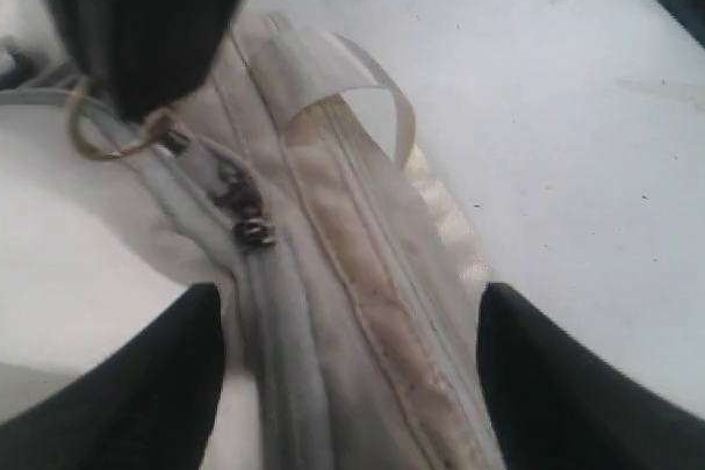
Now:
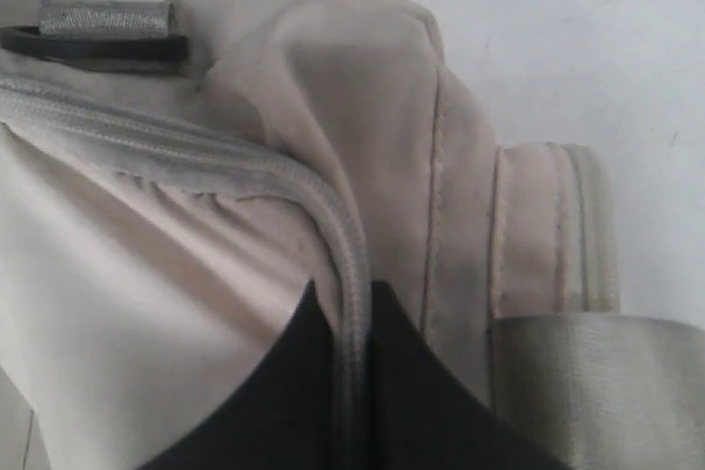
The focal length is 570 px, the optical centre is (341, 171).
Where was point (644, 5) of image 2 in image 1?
[373, 14]
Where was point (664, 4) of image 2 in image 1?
[387, 9]
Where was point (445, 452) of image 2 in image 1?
on the gripper
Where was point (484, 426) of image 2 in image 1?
on the gripper
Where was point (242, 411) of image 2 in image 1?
on the gripper
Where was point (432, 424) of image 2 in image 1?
on the gripper
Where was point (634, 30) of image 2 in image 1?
[371, 32]
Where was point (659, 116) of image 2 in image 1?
[400, 83]
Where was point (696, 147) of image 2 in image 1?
[428, 95]
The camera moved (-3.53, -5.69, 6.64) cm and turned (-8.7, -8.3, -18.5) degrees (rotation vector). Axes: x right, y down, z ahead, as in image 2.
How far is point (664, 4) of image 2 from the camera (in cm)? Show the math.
In image 1: (387, 9)
Lens distortion: small
With the camera's turn undone = (387, 9) rotated by (8.7, 8.3, 18.5) degrees = (544, -55)
Disparity in x = 544 - 664 = -120 px
Pixels from centre = 544 - 341 = 203 px
Depth = (focal length * move right - pixels from centre * move ahead) / disparity = (570 * (-3.53) - 203 * 6.64) / (-120) = (-2012.1 - 1347.92) / (-120) = -3360.02 / (-120) = 28.0 cm
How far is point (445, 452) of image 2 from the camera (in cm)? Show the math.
In image 1: it moves with the camera, so can't triangulate
Estimated depth ≈ 6.3 cm
